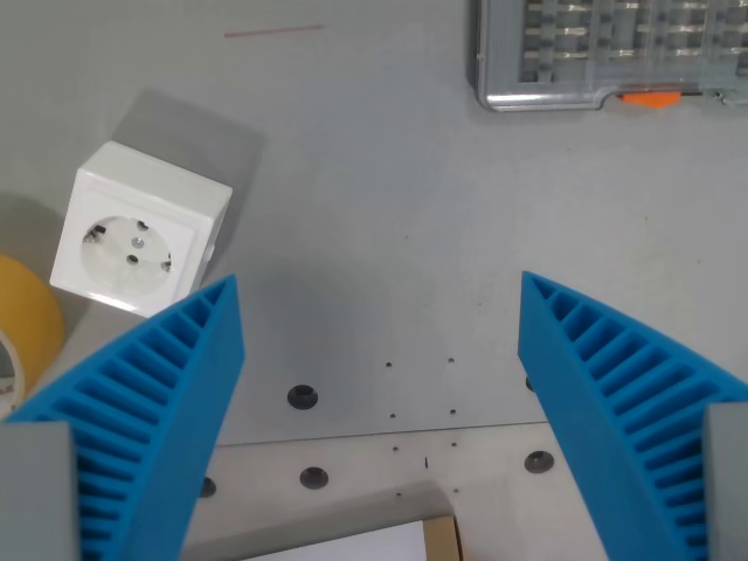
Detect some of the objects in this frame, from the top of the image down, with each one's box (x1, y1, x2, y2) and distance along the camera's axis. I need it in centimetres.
- white power socket: [50, 143, 231, 317]; 33.4 cm
- yellow tape roll: [0, 255, 64, 417]; 35.5 cm

